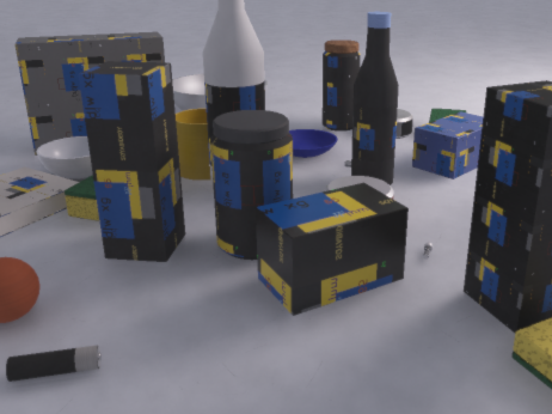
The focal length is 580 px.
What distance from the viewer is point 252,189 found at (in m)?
0.588

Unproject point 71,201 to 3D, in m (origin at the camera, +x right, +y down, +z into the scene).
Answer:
(-0.246, -0.007, 0.725)

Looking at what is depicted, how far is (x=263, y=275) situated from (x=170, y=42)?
1564mm

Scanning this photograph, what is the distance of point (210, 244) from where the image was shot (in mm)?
662

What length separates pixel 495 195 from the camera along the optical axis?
1.607 feet

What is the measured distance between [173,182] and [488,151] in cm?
32.6

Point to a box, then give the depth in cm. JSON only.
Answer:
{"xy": [134, 158], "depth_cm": 58.4}

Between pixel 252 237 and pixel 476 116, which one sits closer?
pixel 252 237

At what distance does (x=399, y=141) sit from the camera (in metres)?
0.979

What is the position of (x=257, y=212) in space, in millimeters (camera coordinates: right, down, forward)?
(-17, 5, 558)

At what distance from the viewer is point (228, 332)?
0.516 metres

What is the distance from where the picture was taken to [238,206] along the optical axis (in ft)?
1.962

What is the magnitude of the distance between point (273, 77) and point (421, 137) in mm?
695

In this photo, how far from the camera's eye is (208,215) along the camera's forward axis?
0.730 meters

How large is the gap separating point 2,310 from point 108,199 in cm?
14.5

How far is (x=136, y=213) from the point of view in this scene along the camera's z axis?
0.609 metres
